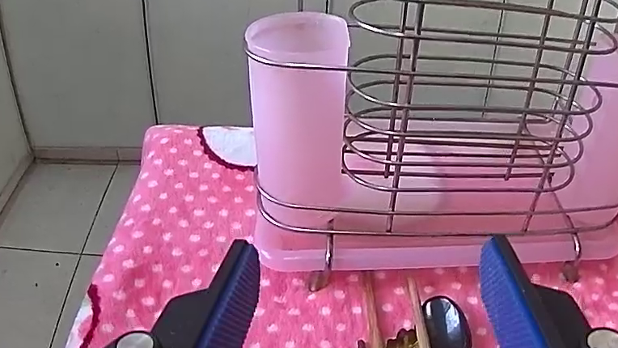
Q: To find the black spoon near (x=446, y=324) in the image after spotting the pink cup near (x=298, y=54), should I look left or right?
A) right
B) left
A: A
Q: If this image had been mistakenly mirrored left-to-right, on which side of the black spoon near (x=446, y=324) would the pink cup near (x=298, y=54) appear, left or right?
A) left
B) right
A: B
Q: Which of the black spoon near (x=446, y=324) or the pink cup near (x=298, y=54) leaves more empty space between itself and the bottom of the image?
A) the black spoon
B) the pink cup
A: B
